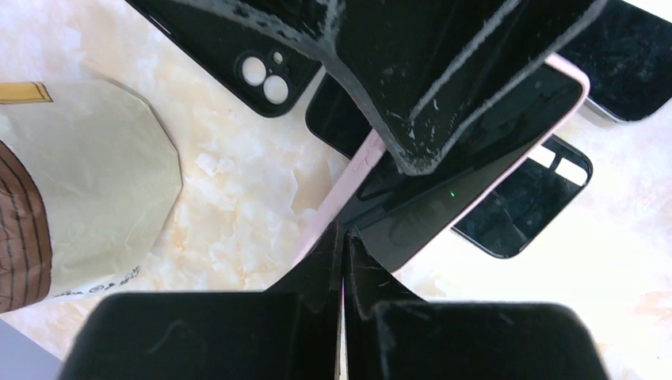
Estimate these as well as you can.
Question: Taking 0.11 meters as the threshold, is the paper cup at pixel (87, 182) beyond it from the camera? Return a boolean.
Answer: True

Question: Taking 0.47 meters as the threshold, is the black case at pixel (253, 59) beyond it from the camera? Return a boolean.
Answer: False

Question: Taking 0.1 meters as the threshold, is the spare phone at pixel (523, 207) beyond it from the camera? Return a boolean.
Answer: True

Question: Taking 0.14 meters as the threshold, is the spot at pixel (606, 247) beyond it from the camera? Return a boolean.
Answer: True

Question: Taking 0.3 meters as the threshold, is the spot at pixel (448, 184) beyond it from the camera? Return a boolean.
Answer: False

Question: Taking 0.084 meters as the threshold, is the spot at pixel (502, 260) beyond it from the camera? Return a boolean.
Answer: True

